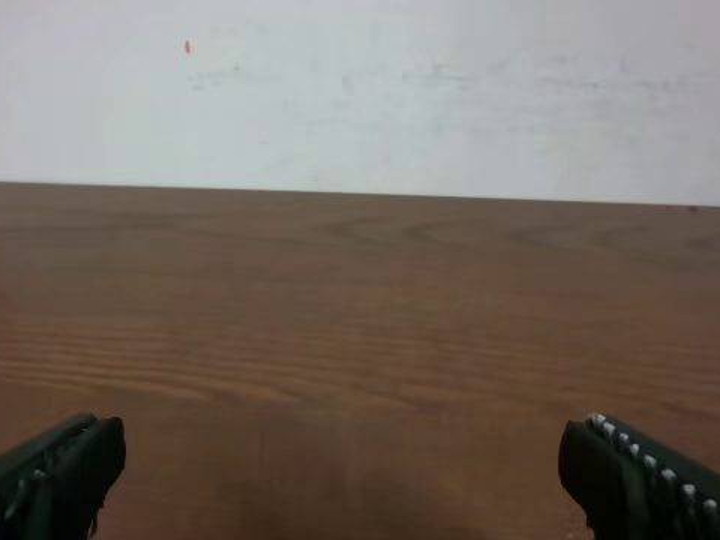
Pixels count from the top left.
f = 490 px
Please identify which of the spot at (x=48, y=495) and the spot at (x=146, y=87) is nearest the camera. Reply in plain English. The spot at (x=48, y=495), I think.
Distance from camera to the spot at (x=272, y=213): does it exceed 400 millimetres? yes
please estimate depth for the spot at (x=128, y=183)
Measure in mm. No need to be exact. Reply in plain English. 620 millimetres.
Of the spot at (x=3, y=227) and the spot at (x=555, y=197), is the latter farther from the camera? yes
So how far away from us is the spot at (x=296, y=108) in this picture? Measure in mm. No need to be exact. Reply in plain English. 570 millimetres.
